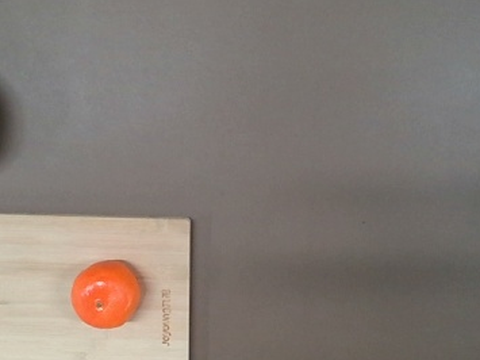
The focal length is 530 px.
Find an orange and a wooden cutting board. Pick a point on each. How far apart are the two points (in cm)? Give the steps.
Orange: at (104, 293), depth ≈ 56.2 cm
Wooden cutting board: at (26, 257), depth ≈ 61.7 cm
Difference across the image ≈ 10.9 cm
Depth difference = 61.7 − 56.2 = 5.5 cm
Total distance = √(difference across the image² + depth difference²) = √(10.9² + 5.5²) = 12.2 cm
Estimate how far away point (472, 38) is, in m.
0.571
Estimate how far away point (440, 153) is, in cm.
59.2
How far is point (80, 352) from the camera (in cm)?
63.6
